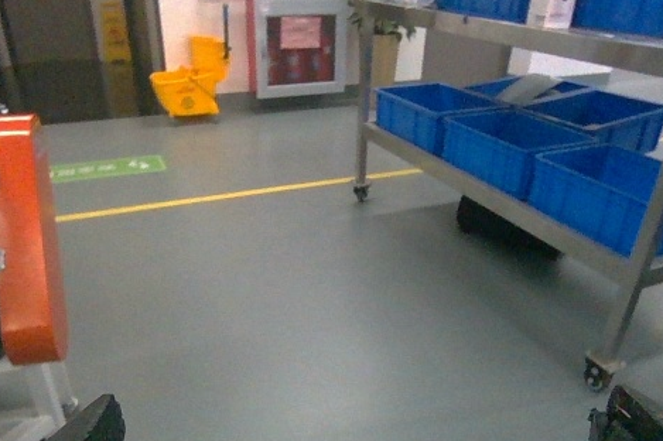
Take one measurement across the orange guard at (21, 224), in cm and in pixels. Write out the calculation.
Actual span: about 43.4 cm
Edge pixels: (9, 114), (38, 362)
Apparent span = sqrt((38 - 9)^2 + (362 - 114)^2) = 250 px
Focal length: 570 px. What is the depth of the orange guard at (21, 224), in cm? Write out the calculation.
Distance from the camera = focal length * actual span / apparent span = 570 * 43.4 / 250 = 99.0 cm
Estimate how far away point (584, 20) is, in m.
1.758
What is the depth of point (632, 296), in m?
1.457
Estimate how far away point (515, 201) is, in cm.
182.5
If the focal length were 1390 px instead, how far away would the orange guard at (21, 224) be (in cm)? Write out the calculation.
Distance from the camera = focal length * actual span / apparent span = 1390 * 43.4 / 250 = 241.3 cm
